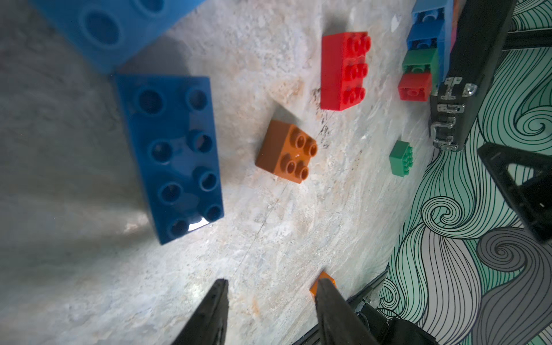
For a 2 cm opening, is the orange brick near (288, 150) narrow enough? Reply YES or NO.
NO
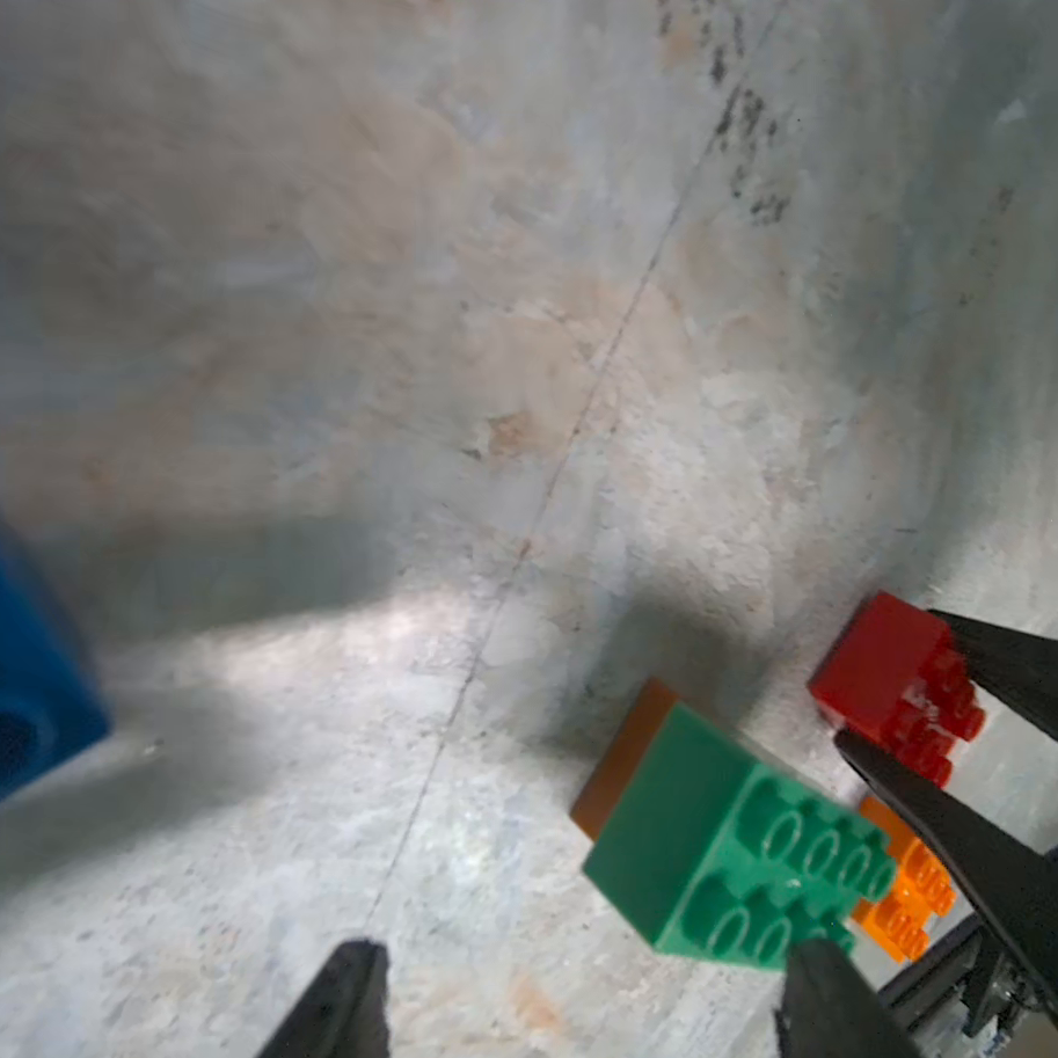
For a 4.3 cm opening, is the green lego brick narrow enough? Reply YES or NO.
YES
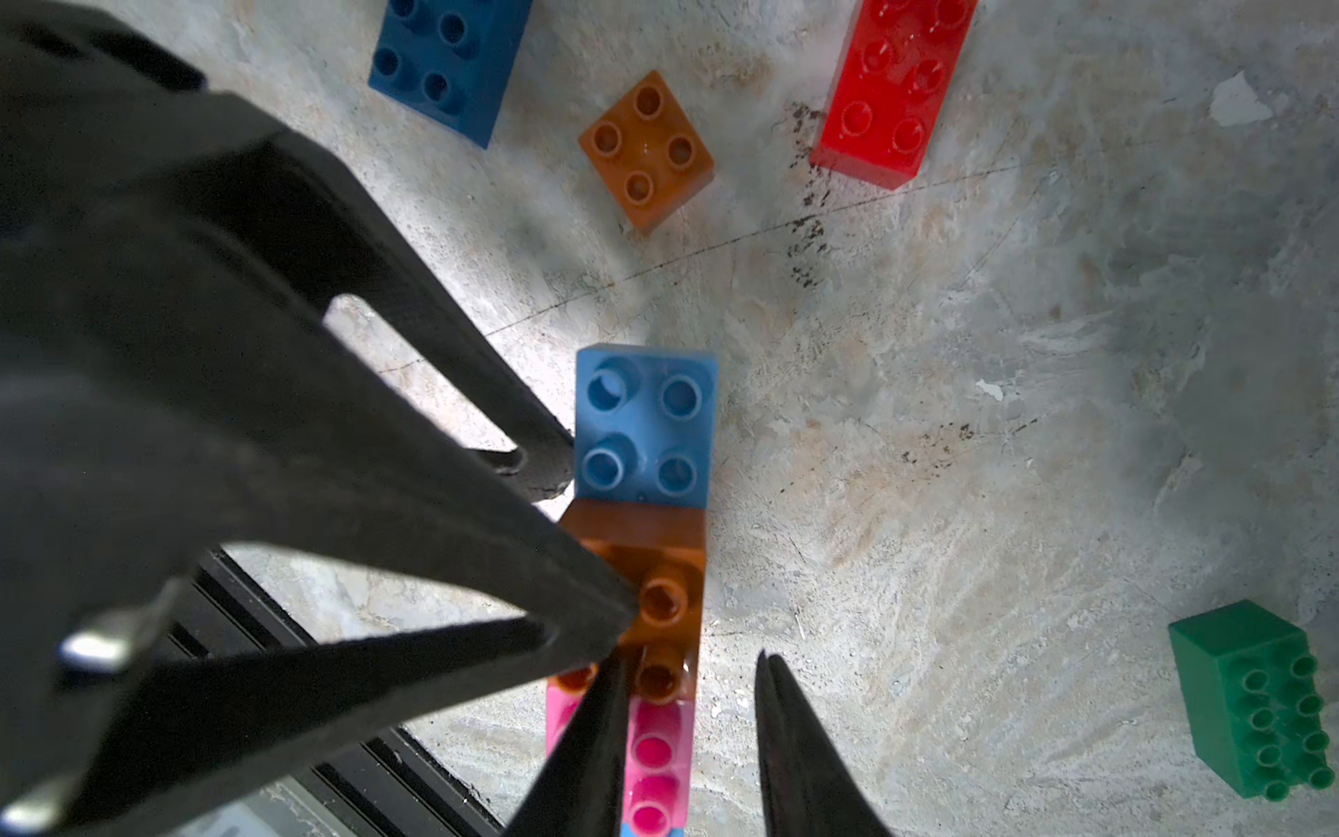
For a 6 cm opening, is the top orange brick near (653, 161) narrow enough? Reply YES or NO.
YES
